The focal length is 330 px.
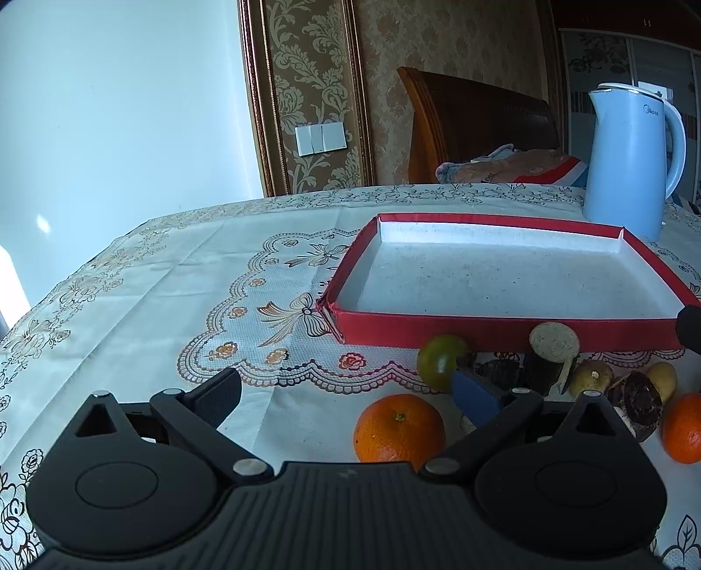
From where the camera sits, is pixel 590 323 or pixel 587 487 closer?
pixel 587 487

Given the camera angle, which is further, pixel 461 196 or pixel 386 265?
pixel 461 196

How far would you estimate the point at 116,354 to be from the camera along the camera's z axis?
0.786 ft

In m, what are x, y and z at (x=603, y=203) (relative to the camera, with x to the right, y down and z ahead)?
(0.389, -0.134, 0.371)

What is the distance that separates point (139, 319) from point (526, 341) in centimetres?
34.5

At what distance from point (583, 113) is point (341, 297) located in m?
3.848

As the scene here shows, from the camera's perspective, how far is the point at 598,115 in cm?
32.8

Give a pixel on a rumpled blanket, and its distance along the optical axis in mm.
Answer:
[508, 164], 1171 mm

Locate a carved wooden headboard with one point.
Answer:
(477, 131)

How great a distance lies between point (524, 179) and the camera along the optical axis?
3.268 feet

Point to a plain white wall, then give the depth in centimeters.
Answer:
[109,110], 59.2 centimeters

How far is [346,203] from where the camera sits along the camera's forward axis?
55.8cm

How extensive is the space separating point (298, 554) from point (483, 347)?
0.190 m

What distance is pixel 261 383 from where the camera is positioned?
20.5 centimetres

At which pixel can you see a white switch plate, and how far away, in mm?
(318, 137), 917 mm

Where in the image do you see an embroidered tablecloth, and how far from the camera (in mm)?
(174, 298), 321 mm

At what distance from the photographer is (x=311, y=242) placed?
0.412m

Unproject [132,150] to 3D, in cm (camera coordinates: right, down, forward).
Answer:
(-56.5, -37.4, 67.4)

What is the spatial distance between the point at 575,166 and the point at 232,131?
1.731 meters

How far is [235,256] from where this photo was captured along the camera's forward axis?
15.57 inches

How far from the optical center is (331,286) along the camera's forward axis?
0.238 meters

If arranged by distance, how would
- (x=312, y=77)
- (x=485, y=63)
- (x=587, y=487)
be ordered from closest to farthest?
(x=587, y=487) < (x=312, y=77) < (x=485, y=63)
